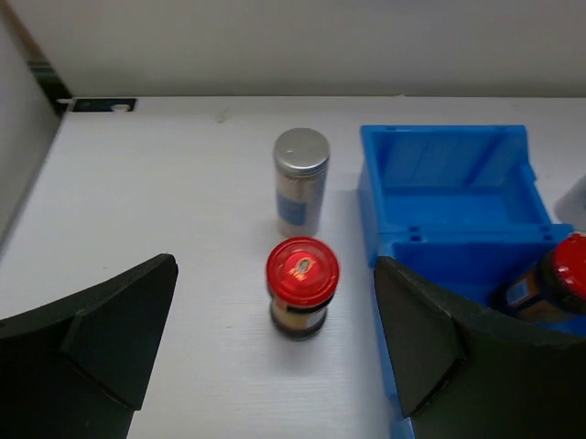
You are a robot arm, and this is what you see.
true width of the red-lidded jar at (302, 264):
59 millimeters
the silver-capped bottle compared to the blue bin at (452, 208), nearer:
the silver-capped bottle
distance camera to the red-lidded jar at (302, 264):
319 millimeters
